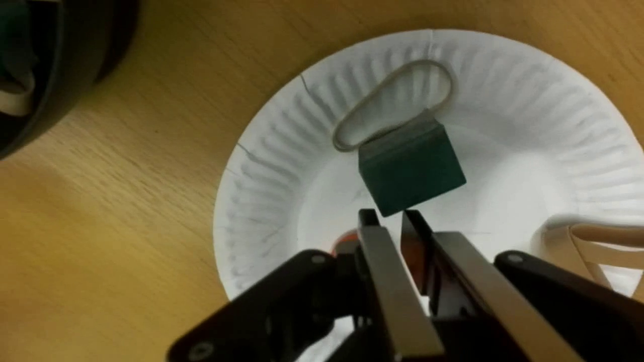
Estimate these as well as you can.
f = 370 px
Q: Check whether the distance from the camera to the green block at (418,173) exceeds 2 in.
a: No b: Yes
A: b
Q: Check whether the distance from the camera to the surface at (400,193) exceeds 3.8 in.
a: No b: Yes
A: b
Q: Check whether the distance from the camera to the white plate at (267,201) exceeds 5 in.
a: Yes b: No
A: a
